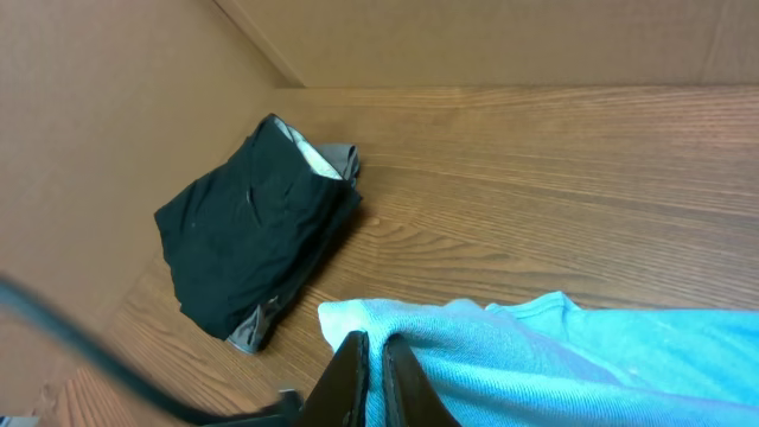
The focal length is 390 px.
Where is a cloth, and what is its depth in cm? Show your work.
Position in the image: (249, 224)
Edges: (175, 294), (327, 164)
Size in the image = √((327 - 175)² + (294 - 164)²) = 200 px
Actual size ≈ 26.7 cm
Depth = focal length · actual size / size in the image = 390 · 26.7 / 200 = 52.1 cm
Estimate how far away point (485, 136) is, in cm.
53.2
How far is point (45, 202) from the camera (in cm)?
61.2
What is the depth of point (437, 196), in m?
0.517
